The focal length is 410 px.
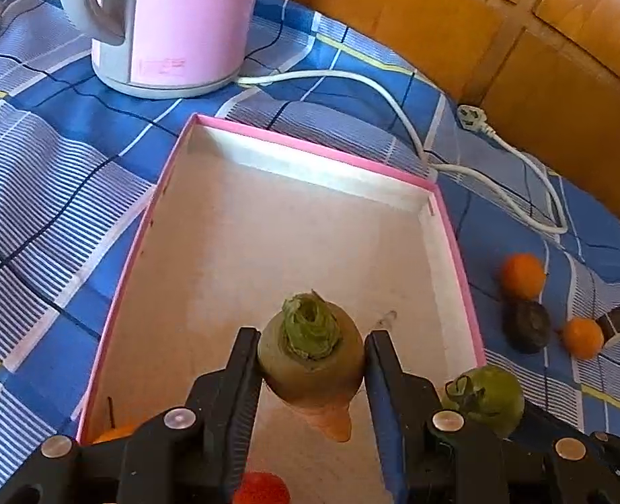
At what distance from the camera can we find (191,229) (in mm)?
231

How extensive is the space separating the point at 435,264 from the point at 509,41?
1.026 ft

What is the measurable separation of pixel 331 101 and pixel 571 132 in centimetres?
32.7

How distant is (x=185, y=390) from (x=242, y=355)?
88mm

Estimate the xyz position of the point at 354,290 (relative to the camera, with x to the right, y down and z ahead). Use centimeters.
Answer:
(2.7, 2.3, 24.6)

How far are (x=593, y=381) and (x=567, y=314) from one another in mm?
67

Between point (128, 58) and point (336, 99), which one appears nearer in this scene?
point (128, 58)

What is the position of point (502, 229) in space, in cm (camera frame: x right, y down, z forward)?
(16.5, -1.8, 32.7)

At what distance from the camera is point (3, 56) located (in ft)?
0.937

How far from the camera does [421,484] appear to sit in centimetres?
6.6

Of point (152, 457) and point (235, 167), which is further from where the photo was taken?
point (235, 167)

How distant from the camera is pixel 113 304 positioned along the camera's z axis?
158mm

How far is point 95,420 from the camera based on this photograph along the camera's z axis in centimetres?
13.6

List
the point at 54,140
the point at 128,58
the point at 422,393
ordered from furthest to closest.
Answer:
1. the point at 128,58
2. the point at 54,140
3. the point at 422,393

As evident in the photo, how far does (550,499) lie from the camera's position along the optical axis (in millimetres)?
59

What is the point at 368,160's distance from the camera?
0.286m

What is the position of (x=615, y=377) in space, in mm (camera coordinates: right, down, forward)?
(275, 118, 286)

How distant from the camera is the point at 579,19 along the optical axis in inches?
13.34

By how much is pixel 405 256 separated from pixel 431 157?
0.143 meters

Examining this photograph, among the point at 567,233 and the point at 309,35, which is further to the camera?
the point at 309,35

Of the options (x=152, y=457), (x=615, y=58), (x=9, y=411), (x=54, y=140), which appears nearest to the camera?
(x=152, y=457)

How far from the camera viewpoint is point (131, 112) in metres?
0.283

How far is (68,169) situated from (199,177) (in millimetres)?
89
